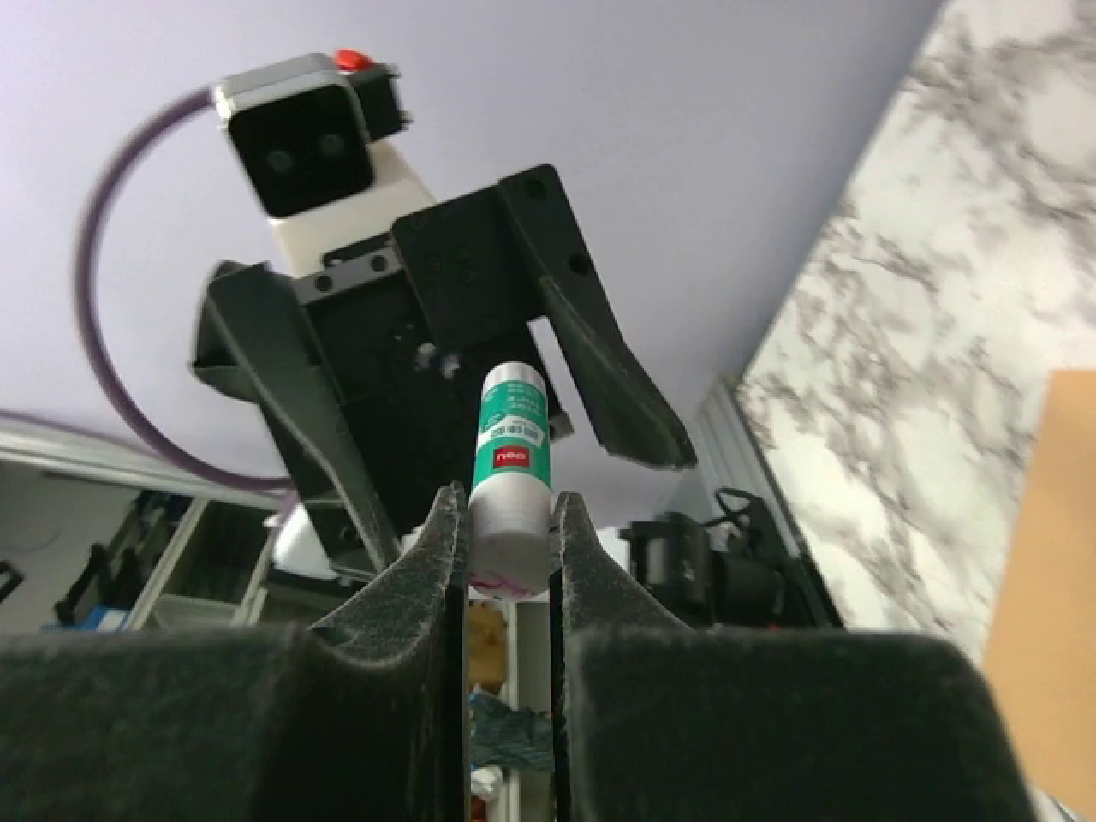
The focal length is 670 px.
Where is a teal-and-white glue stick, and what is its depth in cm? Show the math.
Location: (511, 480)
Edges: (473, 482), (550, 482)
Span in pixels = 550 - 473 = 77 px
Real span ≈ 1.7 cm
Depth = focal length · real span / span in pixels = 670 · 1.7 / 77 = 14.8 cm
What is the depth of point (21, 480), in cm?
265.8
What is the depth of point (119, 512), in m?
2.616
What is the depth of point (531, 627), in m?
2.830
